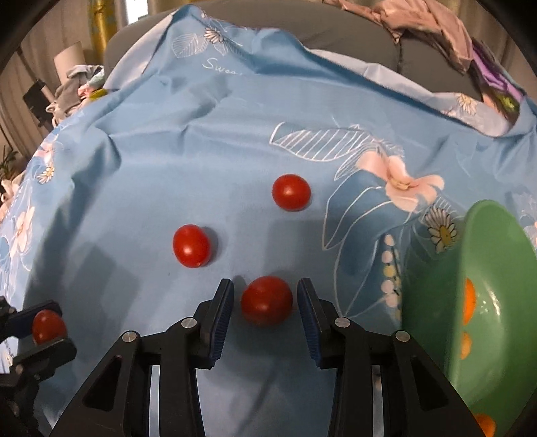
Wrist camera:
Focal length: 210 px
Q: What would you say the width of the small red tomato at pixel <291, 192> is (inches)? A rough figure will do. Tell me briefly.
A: Close to 1 inch.
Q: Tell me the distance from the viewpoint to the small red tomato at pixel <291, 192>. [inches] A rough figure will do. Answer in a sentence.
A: Its depth is about 6 inches.
